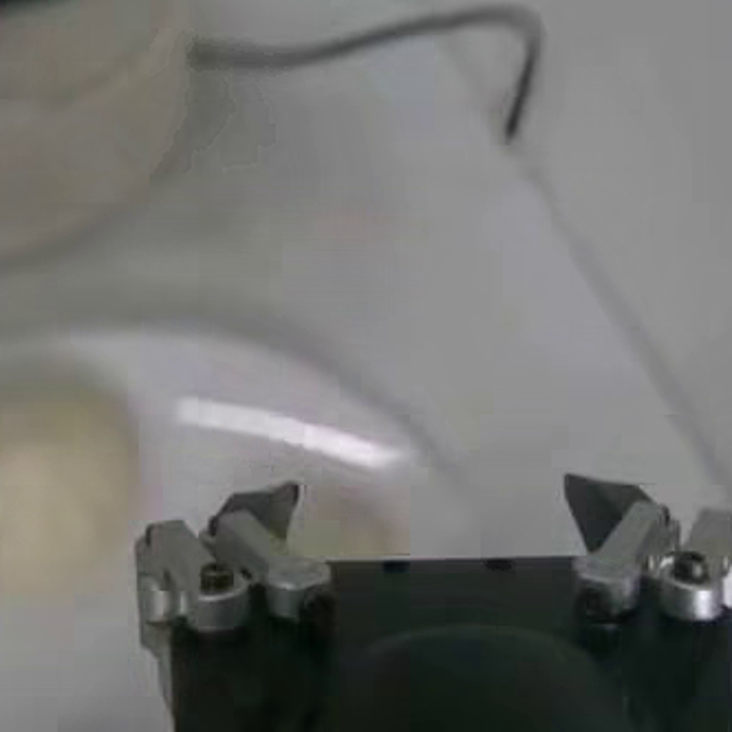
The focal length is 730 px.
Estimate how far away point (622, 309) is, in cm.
45.6
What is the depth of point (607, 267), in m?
0.459
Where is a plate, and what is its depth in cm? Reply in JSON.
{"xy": [281, 428], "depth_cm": 34.2}
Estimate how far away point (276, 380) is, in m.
0.346
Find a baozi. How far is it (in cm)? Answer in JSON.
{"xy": [25, 472], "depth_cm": 30.4}
